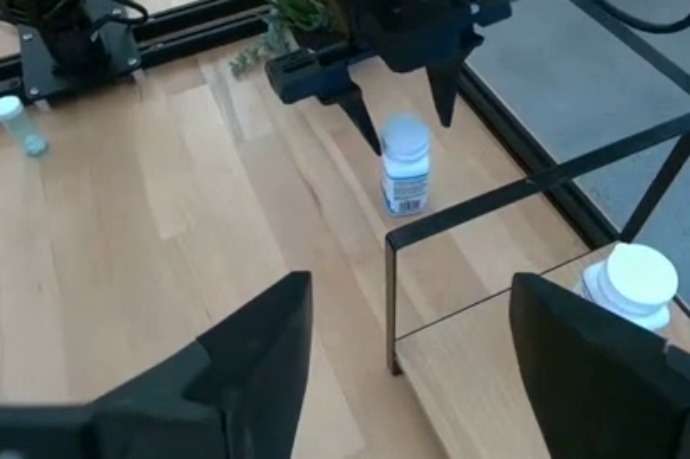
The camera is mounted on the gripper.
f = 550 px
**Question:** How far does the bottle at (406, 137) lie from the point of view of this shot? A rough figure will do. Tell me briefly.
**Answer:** Around 0.44 m.

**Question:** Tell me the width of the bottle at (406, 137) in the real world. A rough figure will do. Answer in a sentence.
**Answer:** I'd say 0.04 m.

